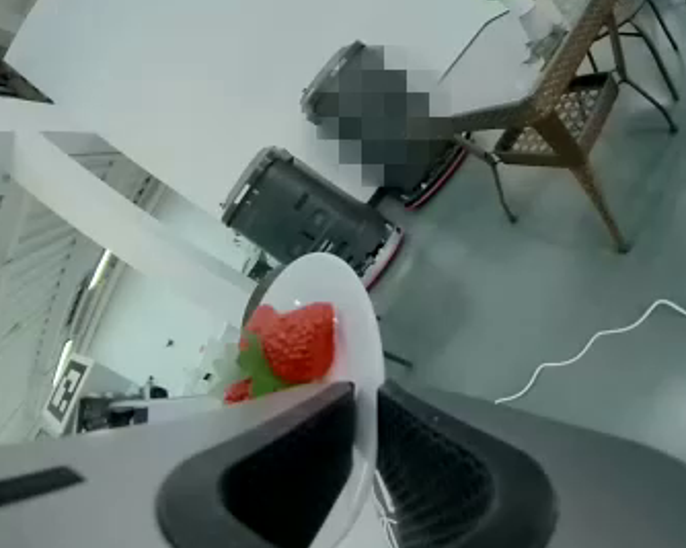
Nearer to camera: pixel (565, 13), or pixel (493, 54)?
Pixel (565, 13), it seems.
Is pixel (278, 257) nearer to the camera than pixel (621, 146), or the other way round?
Should be pixel (621, 146).
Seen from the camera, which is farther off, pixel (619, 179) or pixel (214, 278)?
Probably pixel (214, 278).
